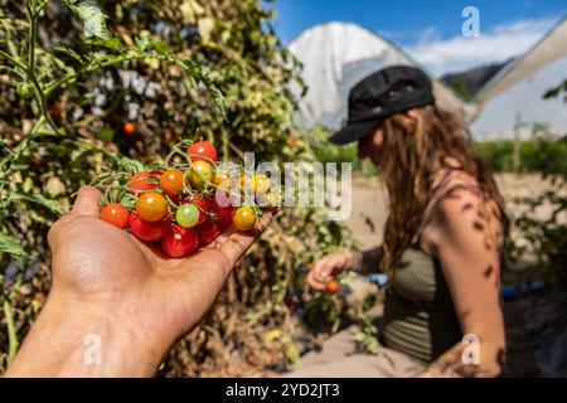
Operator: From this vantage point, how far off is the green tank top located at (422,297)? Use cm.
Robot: 157.8 centimeters
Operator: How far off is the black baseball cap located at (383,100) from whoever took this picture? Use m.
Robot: 1.629 meters
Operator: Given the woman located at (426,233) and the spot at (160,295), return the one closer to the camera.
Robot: The spot at (160,295)
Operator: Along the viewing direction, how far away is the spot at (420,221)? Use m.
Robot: 1.585 meters
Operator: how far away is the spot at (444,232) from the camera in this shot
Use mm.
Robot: 1516 millimeters
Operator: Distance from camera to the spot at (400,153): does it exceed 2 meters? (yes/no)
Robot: No
